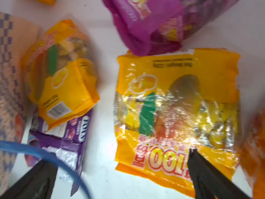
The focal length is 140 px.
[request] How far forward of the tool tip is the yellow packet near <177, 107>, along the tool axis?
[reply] I'd say 73 mm.
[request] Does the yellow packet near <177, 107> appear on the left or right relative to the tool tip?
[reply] I'd say right.
